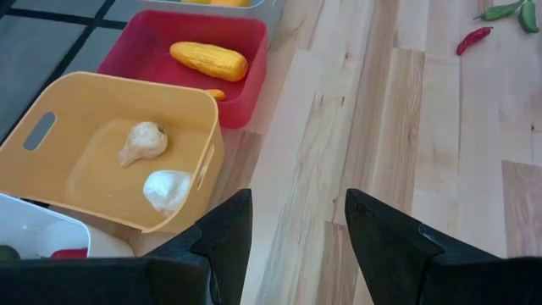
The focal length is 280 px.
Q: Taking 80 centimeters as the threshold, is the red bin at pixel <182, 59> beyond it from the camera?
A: No.
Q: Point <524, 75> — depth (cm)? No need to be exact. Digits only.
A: 34
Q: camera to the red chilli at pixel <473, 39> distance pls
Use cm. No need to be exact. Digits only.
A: 36
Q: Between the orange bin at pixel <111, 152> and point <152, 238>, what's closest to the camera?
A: point <152, 238>
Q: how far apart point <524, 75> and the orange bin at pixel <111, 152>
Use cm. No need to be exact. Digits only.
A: 53
